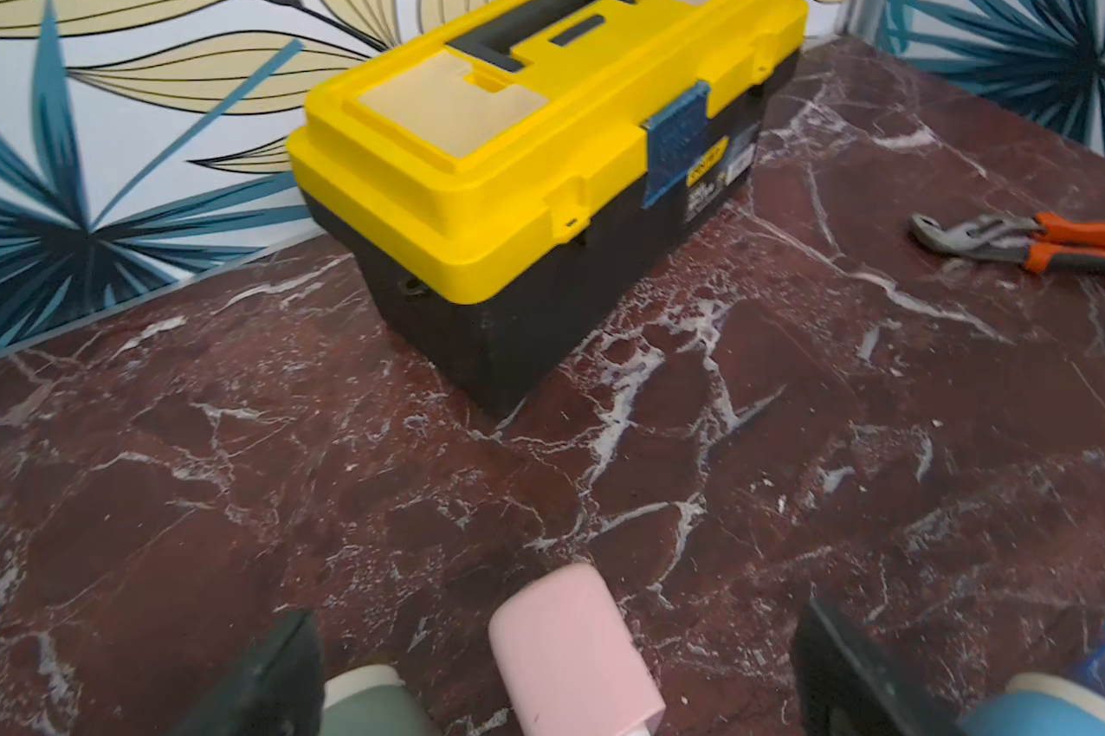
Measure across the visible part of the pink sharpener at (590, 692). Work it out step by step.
Physical size ≈ 5.3 cm
Opposite edges: (520, 723), (647, 668)
Size in pixels = √((647 − 520)² + (723 − 668)²) = 138 px
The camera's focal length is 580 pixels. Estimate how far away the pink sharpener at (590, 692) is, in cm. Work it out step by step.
Distance from the camera = focal length × physical size ÷ size in pixels = 580 × 5.3 ÷ 138 = 22.3 cm
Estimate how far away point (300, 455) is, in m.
0.388
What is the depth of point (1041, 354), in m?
0.413
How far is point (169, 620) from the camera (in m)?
0.325
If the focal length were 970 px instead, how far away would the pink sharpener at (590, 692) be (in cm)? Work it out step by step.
Distance from the camera = focal length × physical size ÷ size in pixels = 970 × 5.3 ÷ 138 = 37.3 cm
